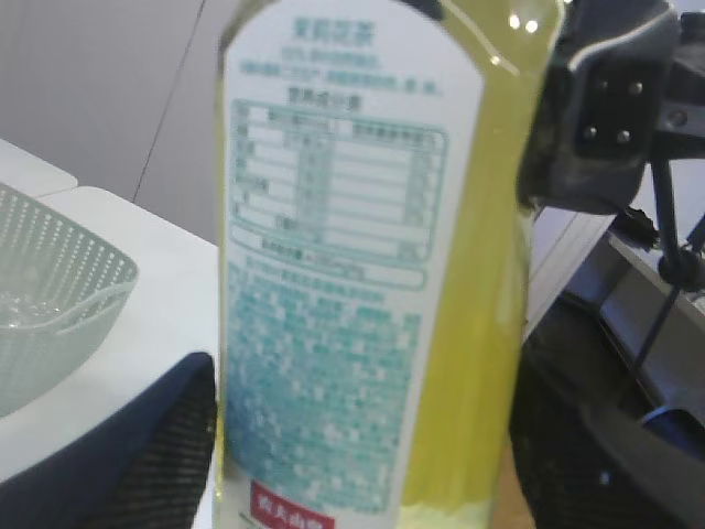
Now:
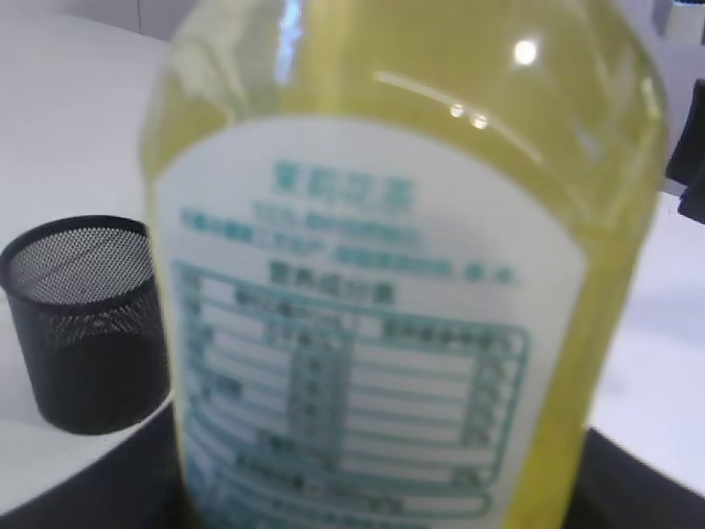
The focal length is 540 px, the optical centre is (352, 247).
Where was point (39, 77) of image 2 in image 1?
out of view
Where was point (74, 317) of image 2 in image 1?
out of view
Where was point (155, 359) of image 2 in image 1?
out of view
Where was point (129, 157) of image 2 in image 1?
out of view
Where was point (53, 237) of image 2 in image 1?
out of view
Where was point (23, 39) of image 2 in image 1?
out of view
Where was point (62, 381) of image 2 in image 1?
out of view
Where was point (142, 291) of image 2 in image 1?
out of view
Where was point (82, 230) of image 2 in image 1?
out of view
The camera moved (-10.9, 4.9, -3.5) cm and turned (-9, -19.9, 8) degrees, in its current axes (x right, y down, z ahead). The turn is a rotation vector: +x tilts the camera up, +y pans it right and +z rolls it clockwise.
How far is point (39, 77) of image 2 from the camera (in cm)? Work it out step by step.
In image 1: out of view, so can't triangulate
Depth ≈ 73.4 cm
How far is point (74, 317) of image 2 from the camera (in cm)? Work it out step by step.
In image 1: out of view, so can't triangulate
Depth ≈ 26.6 cm
